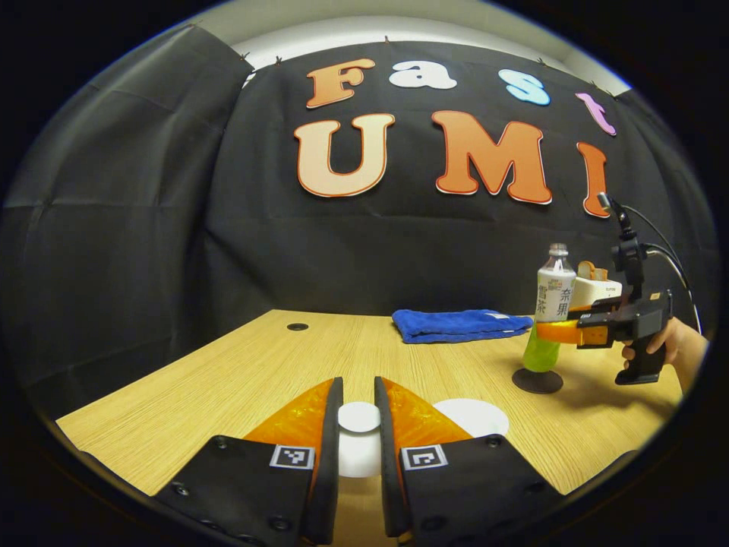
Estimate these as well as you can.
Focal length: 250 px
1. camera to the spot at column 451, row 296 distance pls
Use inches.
26.6
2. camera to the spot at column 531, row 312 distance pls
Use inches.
24.5
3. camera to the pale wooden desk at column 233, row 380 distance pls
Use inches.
12.7
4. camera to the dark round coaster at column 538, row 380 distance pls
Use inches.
11.7
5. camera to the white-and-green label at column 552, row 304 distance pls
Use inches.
10.5
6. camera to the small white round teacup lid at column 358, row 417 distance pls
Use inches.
3.9
